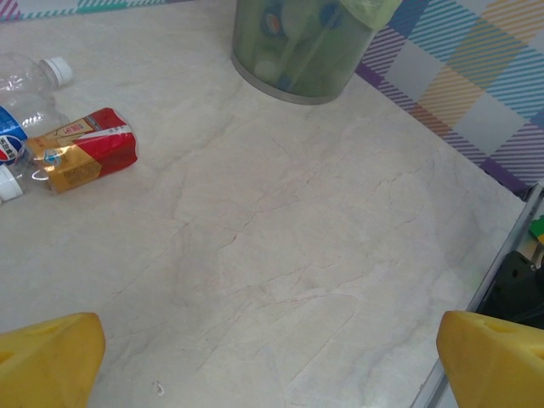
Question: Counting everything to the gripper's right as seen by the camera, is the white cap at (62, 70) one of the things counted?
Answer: No.

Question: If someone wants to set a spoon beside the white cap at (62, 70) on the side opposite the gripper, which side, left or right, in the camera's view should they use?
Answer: Left.

